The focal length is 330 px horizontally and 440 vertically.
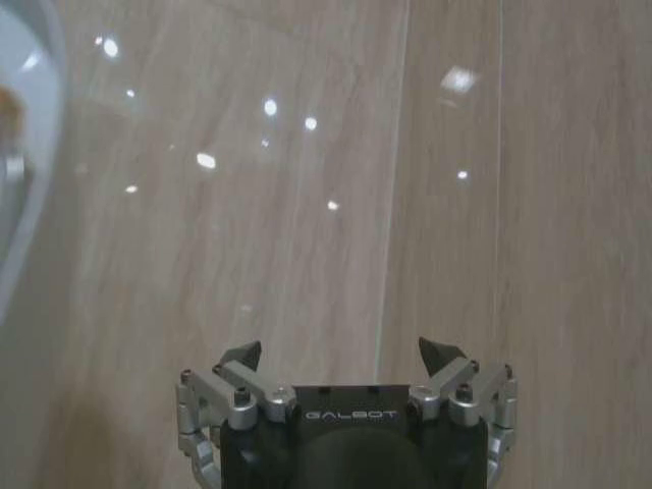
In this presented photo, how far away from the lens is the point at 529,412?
251 millimetres

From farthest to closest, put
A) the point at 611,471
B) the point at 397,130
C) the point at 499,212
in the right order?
the point at 397,130
the point at 499,212
the point at 611,471

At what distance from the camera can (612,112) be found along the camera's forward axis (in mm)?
225

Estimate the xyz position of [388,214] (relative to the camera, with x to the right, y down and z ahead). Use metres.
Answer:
(0.090, -0.043, 0.487)

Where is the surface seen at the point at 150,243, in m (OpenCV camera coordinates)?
(-0.215, -0.009, 0.396)

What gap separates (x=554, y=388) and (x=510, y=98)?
22.1 cm

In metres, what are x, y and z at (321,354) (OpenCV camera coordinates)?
(-0.008, 0.095, 0.415)

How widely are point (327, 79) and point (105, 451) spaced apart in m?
0.47

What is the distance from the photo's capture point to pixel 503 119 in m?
0.34

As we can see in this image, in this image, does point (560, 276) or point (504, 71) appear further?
point (504, 71)

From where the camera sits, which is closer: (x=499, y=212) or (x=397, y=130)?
(x=499, y=212)

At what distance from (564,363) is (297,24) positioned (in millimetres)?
503

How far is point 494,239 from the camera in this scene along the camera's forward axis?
0.33 m

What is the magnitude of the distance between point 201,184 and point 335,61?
26.6cm

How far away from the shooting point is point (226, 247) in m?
0.42

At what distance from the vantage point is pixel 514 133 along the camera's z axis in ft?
1.05

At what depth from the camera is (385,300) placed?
454 millimetres

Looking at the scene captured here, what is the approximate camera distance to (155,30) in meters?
0.47

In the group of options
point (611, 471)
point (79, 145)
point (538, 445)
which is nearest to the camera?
point (611, 471)

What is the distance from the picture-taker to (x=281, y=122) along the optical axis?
481 millimetres

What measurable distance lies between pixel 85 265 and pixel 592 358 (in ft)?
1.58

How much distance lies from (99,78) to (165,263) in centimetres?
21.3

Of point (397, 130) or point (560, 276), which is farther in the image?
point (397, 130)
